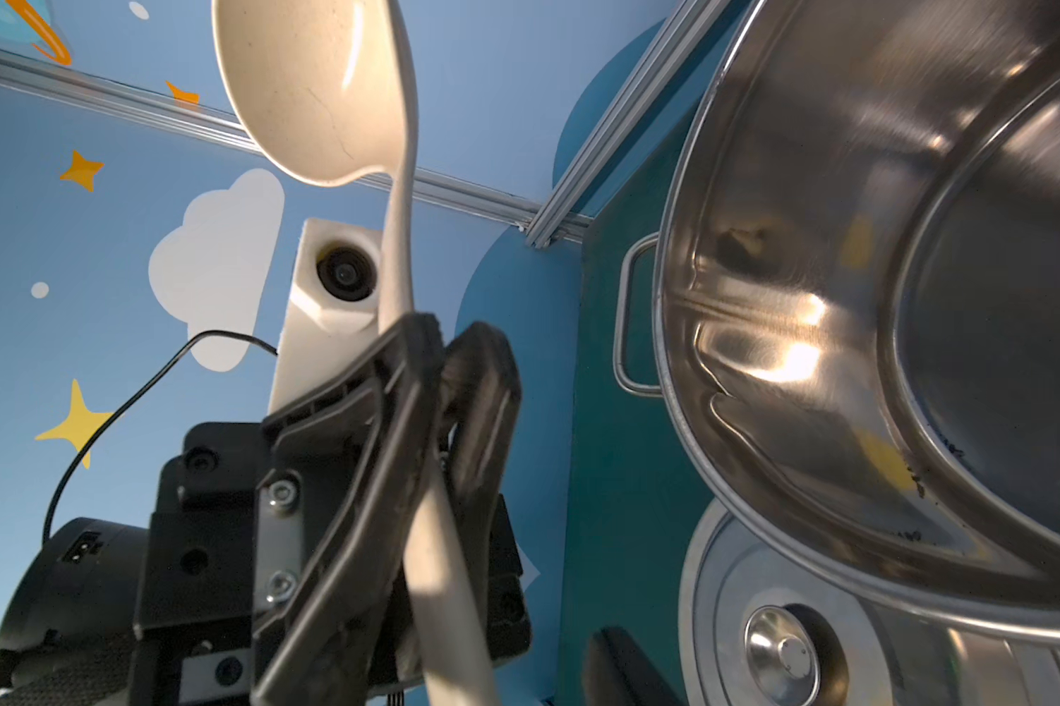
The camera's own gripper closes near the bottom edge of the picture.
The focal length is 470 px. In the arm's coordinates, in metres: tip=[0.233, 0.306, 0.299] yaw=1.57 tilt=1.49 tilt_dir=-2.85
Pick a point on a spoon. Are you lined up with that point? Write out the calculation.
Spoon: at (440, 567)
Going straight down, the gripper lands: right of the picture
Error right in the picture ~ 0.015 m, ignoring height (the point only appears left of the landing spot because of the viewpoint)
Error up in the picture ~ 0.012 m
Picture right, in the arm's axes = (cos(yaw), sin(yaw)) = (cos(1.57), sin(1.57)) = (0.001, 1.000)
Picture up, in the arm's axes = (-sin(yaw), cos(yaw)) = (-1.000, 0.001)
Move = error right * picture right + error up * picture up = 0.015 * (0.001, 1.000) + 0.012 * (-1.000, 0.001) = (-0.012, 0.015) m
Target = tip + move = (0.233, 0.306) + (-0.012, 0.015) = (0.221, 0.321) m
Length of the move = sqrt((-0.012)**2 + 0.015**2) = 0.019 m
Lined up (within 0.02 m)? 0.019 < 0.02, so yes
